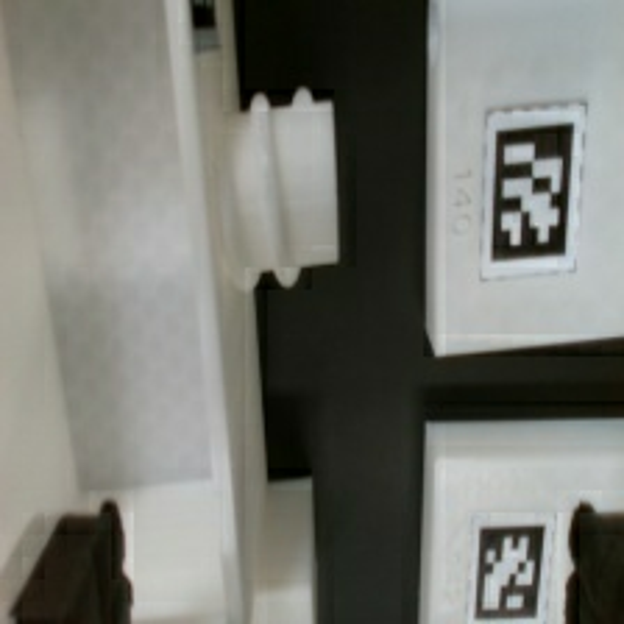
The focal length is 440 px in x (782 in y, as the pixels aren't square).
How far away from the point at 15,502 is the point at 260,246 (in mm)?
85

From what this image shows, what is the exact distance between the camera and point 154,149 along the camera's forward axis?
0.408 feet

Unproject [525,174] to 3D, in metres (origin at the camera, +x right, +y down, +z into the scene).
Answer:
(0.054, -0.019, 0.113)

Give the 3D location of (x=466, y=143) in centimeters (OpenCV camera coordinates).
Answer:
(3.8, -2.3, 11.3)

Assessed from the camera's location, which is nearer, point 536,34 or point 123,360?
point 536,34

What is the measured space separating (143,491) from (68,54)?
7.7cm

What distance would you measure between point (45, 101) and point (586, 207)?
0.15 metres

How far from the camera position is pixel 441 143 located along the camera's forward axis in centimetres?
11.3

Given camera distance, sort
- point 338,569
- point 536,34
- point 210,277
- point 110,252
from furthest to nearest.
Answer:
point 338,569 → point 110,252 → point 536,34 → point 210,277

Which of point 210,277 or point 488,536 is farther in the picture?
point 488,536

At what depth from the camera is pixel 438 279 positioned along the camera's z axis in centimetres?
11.9

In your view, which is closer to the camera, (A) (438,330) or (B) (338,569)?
(A) (438,330)

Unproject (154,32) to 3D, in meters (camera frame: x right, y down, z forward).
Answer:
(-0.043, -0.042, 0.119)

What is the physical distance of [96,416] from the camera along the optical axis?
140 millimetres

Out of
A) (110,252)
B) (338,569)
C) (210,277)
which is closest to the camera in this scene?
(210,277)

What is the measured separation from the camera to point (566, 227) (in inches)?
4.56

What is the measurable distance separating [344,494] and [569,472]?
0.222 ft

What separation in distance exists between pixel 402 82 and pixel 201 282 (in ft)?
0.22

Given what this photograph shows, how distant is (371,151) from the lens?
4.91 inches

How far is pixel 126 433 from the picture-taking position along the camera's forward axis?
0.14 meters

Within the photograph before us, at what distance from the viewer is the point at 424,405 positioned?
5.49 inches

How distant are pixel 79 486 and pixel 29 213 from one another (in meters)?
0.05

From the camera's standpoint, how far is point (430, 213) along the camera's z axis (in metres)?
0.12
